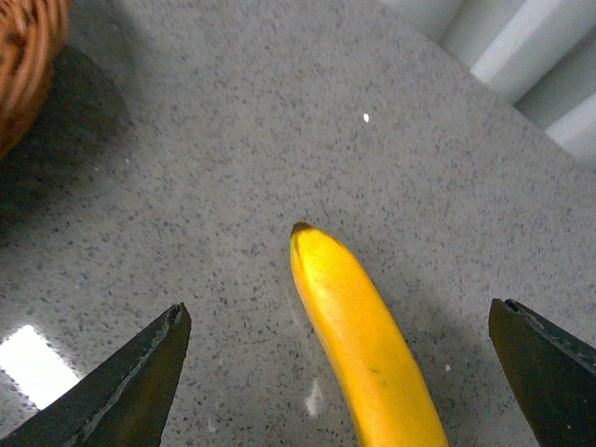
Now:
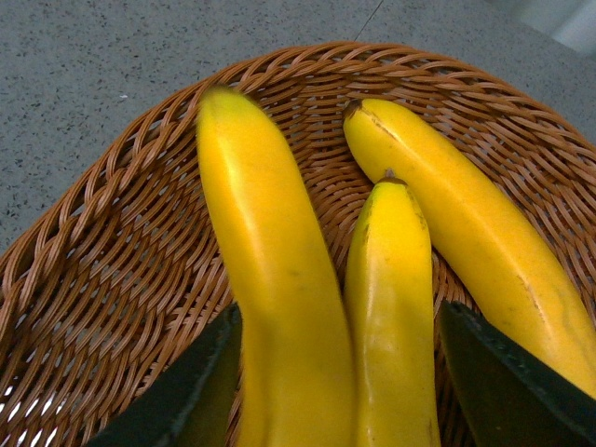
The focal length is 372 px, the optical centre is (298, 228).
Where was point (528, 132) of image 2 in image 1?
out of view
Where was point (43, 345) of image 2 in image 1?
out of view
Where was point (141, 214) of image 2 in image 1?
out of view
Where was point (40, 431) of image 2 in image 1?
out of view
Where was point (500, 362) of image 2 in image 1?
on the gripper
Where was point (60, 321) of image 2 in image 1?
out of view
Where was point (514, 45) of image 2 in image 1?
out of view
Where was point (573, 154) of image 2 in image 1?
out of view
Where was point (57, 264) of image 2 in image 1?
out of view
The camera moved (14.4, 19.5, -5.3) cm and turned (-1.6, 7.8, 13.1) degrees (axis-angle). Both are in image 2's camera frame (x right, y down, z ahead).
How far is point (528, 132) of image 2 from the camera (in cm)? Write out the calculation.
Match in image 1: out of view, so can't triangulate
Depth by eye ≈ 18.8 cm
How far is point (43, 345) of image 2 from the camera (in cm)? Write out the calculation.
Match in image 1: out of view, so can't triangulate
Depth by eye ≈ 12.3 cm
